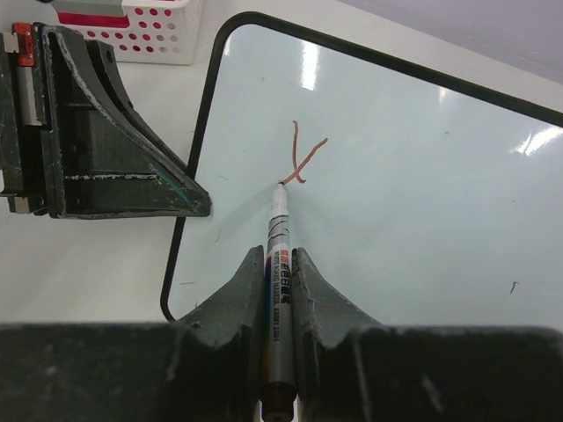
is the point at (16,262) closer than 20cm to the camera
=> No
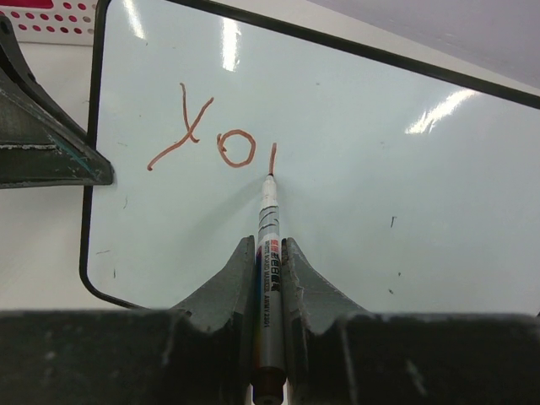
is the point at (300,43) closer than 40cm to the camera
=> Yes
